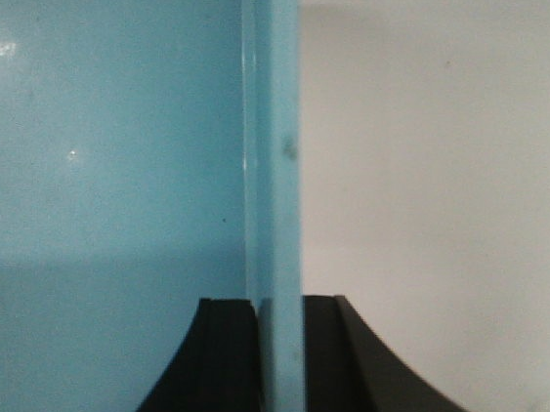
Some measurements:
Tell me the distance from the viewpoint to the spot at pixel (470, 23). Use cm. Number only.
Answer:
32.6
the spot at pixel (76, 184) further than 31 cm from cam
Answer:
no
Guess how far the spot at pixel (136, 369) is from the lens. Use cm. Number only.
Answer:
16.7
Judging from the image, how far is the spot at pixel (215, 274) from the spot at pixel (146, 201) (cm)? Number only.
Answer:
3.4
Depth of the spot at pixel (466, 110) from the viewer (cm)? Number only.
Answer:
33.1
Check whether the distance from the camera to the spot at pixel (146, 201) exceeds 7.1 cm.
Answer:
yes
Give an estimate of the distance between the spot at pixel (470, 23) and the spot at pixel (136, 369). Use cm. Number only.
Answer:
29.7
